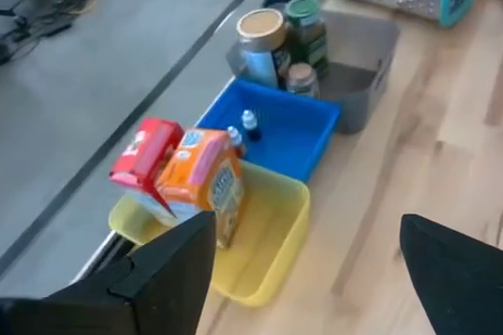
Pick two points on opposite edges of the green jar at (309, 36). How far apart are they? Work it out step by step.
Actual span ≈ 4.7 cm
Opposite edges: (292, 39), (326, 34)
Span in pixels = √((326 - 292)² + (39 - 34)²) = 34 px
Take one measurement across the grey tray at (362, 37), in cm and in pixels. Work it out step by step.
Actual span ≈ 15.7 cm
Opposite edges: (342, 133), (362, 16)
Span in pixels = √((362 - 342)² + (133 - 16)²) = 119 px
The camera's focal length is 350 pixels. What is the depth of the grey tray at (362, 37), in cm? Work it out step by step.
Distance = focal length · actual span / span in pixels = 350 · 15.7 / 119 = 46.2 cm
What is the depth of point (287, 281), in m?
0.363
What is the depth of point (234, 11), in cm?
216.2
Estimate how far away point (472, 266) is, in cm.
7.3
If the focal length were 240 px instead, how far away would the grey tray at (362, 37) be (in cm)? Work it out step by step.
Distance = focal length · actual span / span in pixels = 240 · 15.7 / 119 = 31.7 cm
